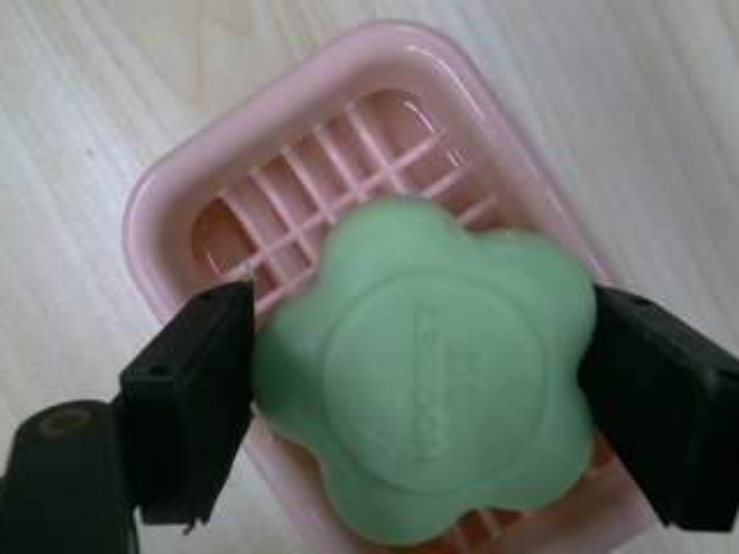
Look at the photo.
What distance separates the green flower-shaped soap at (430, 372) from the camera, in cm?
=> About 7.1 cm
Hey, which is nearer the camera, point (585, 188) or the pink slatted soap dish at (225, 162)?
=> The pink slatted soap dish at (225, 162)
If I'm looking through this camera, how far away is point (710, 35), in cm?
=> About 13.1 cm
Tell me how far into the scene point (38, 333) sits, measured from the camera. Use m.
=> About 0.141 m
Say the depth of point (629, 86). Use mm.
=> About 132 mm
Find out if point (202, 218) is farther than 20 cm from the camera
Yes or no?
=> No
